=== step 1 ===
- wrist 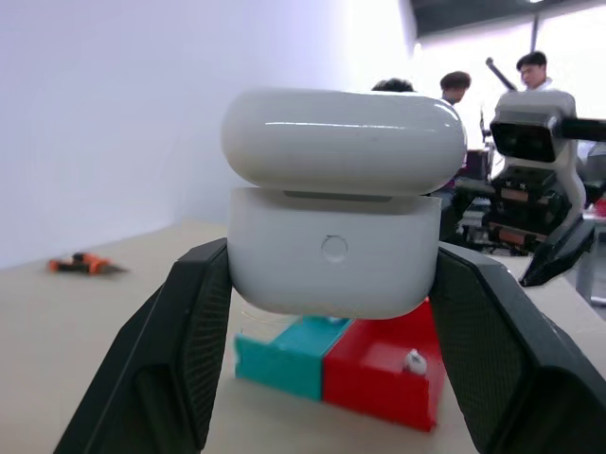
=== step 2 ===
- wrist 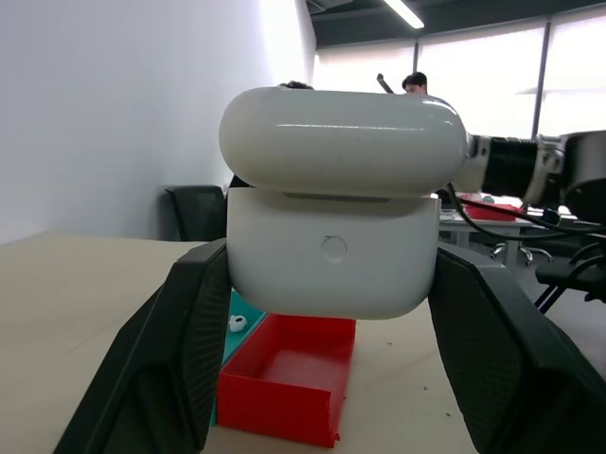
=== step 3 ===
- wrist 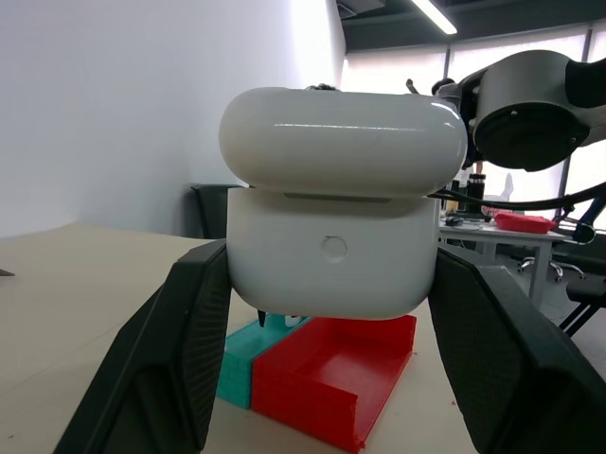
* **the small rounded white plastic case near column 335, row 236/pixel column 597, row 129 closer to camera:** small rounded white plastic case near column 335, row 236
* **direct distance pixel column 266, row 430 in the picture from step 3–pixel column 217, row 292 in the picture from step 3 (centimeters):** 18.9
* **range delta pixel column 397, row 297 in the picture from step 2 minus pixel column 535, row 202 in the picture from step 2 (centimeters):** -25.5
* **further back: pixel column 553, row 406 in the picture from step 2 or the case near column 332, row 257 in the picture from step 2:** case near column 332, row 257 in the picture from step 2
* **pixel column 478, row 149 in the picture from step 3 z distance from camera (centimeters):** 28.8
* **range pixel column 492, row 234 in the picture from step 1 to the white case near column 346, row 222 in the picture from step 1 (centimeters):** 22.6
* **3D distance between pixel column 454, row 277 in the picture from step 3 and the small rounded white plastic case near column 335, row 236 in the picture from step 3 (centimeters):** 2.8
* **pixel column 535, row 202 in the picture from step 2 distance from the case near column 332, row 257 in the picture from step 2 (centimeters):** 32.9
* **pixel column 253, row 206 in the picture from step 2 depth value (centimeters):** 8.6
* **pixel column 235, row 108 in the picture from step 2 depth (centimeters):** 7.7
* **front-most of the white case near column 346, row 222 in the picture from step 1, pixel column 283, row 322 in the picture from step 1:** white case near column 346, row 222 in the picture from step 1
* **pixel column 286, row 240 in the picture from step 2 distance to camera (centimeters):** 8.7
